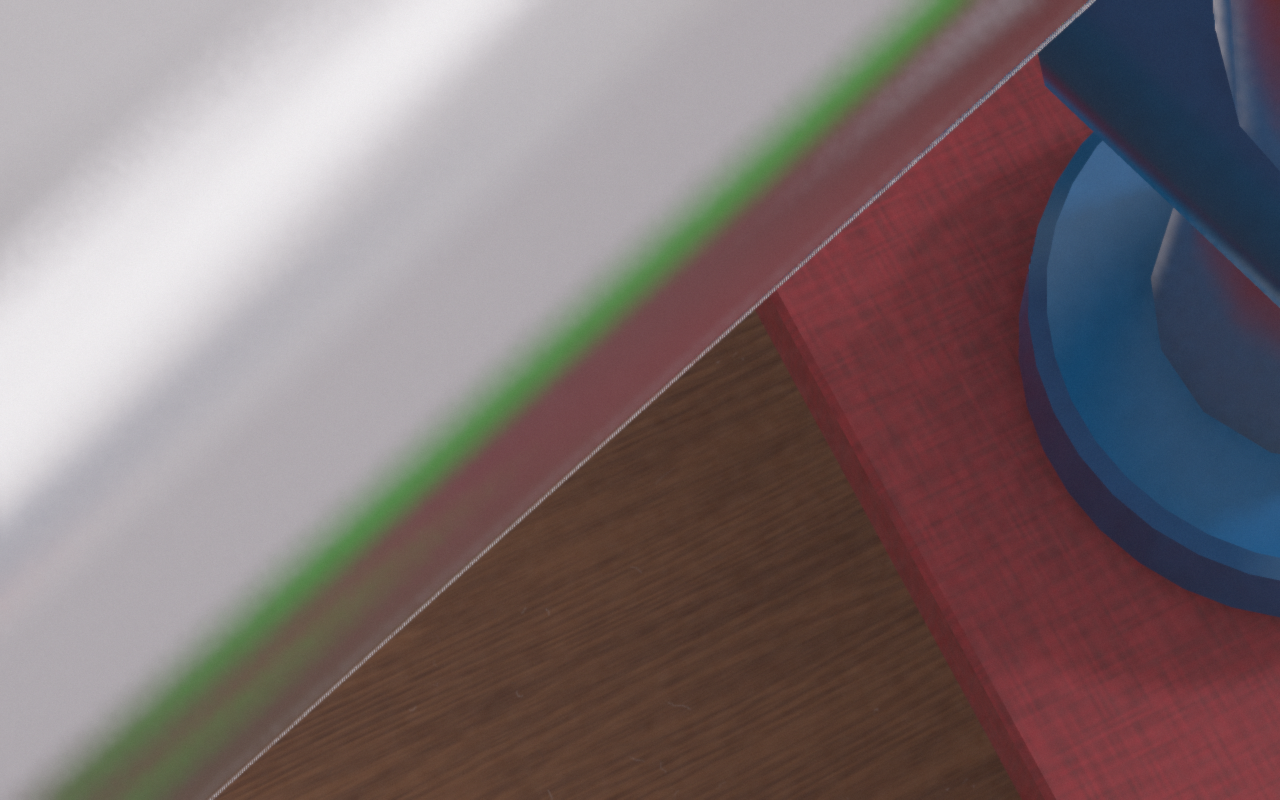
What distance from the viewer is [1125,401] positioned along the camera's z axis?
0.748m

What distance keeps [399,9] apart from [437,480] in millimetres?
39

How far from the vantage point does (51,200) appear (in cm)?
24.6

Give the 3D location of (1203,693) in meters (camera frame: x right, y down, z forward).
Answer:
(0.132, 0.069, 0.760)

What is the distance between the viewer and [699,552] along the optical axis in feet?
4.861

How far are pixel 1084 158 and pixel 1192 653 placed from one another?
120mm

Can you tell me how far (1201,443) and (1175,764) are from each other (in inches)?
2.98

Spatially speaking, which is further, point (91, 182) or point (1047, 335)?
point (1047, 335)

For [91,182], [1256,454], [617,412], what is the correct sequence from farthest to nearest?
[1256,454]
[617,412]
[91,182]

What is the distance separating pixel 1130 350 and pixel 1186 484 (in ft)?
0.114

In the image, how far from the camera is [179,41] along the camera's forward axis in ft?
0.813

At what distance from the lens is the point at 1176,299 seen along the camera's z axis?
72.5 centimetres

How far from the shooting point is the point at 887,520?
78.4 centimetres

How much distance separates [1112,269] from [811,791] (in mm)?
714

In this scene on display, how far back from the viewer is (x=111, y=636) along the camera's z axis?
25.3cm

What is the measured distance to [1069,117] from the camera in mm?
811

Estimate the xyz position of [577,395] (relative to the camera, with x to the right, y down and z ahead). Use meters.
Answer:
(-0.005, 0.000, 0.269)

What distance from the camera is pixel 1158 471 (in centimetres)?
74.2

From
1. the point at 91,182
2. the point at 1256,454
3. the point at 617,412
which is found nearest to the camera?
the point at 91,182

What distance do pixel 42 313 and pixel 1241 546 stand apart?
0.524m

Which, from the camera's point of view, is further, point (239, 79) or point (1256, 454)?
point (1256, 454)

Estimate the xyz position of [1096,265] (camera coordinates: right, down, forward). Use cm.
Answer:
(10.7, -3.2, 76.0)
